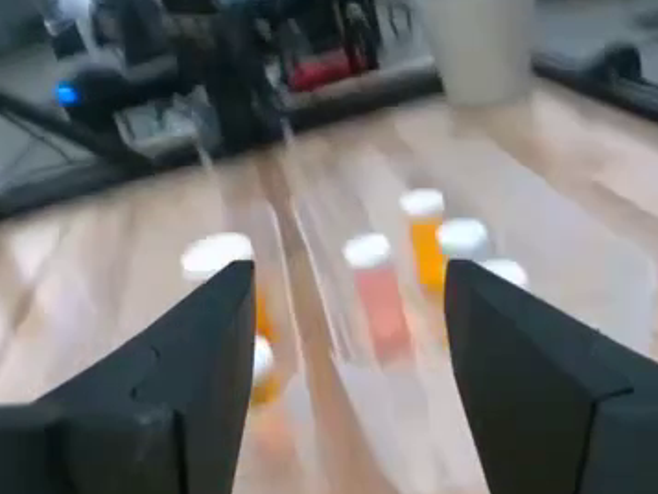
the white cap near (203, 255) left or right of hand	Left
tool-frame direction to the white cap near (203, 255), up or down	Down
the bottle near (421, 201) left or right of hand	Right
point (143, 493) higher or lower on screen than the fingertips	Lower
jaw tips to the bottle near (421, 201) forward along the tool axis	10.4 inches
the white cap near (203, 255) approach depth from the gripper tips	10.0 inches
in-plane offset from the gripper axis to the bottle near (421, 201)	3.1 inches right, then 3.8 inches down
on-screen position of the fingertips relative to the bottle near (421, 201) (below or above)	Below
